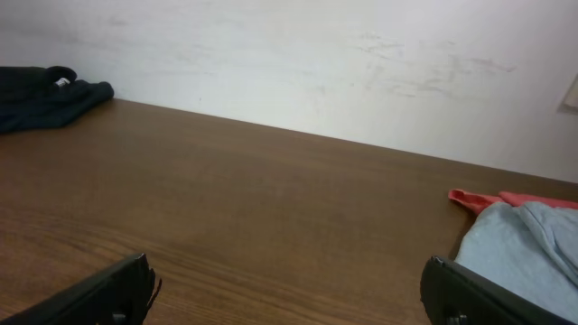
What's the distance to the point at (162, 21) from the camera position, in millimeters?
Approx. 598 millimeters
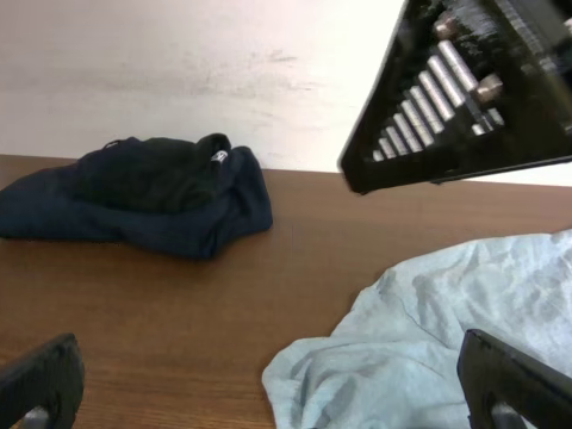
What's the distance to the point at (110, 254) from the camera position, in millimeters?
Approx. 407 millimeters
